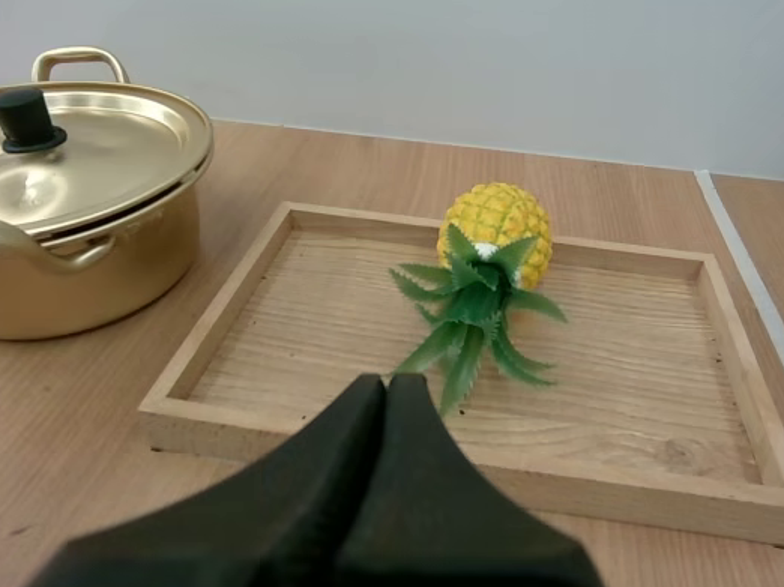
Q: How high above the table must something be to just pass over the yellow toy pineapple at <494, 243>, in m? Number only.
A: 0.068
